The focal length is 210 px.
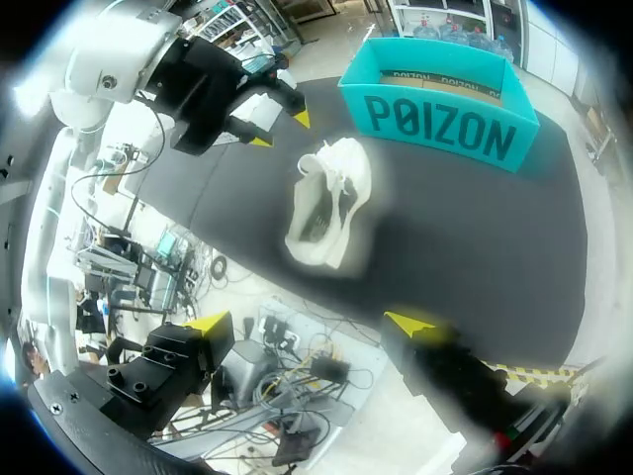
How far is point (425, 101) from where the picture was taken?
267 mm

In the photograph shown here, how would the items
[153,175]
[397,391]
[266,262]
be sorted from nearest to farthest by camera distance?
[266,262] < [397,391] < [153,175]

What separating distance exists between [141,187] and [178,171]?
76.5 centimetres

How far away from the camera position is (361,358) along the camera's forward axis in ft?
2.95

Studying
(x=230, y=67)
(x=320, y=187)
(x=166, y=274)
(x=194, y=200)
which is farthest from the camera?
(x=166, y=274)

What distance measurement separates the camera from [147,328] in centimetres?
207.8

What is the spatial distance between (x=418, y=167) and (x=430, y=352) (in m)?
0.41

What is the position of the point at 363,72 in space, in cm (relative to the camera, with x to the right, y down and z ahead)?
(13.9, -43.0, 39.6)

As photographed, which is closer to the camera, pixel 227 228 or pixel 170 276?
pixel 227 228

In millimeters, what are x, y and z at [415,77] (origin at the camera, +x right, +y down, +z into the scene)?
(321, -488, 424)

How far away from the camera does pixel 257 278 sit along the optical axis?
141.8 centimetres

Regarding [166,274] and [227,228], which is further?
[166,274]

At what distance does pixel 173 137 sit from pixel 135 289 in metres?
2.97

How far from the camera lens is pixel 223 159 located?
27.65 inches

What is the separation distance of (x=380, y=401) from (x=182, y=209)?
4.274 ft

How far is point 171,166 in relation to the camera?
3.236ft

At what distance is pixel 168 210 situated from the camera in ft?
2.70

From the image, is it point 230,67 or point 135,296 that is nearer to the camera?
point 230,67

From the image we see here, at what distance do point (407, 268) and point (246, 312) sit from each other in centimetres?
128.7

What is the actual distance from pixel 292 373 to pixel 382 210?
3.231 ft

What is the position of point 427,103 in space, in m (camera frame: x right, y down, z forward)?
(0.212, -0.244, 0.269)

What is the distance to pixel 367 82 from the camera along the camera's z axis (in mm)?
419

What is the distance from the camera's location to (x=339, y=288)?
15.31 inches
